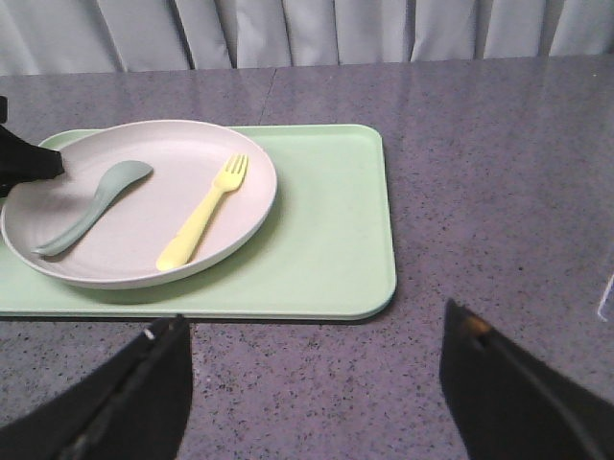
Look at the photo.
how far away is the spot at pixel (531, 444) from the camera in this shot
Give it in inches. 2.9 inches
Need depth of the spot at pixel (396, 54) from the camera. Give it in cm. 67.9 centimetres
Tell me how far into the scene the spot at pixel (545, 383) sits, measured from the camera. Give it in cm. 7.8 centimetres
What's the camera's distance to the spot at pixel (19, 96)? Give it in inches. 26.4 inches
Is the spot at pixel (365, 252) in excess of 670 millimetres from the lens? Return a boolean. False
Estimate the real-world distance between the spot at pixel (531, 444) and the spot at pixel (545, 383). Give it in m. 0.010 metres
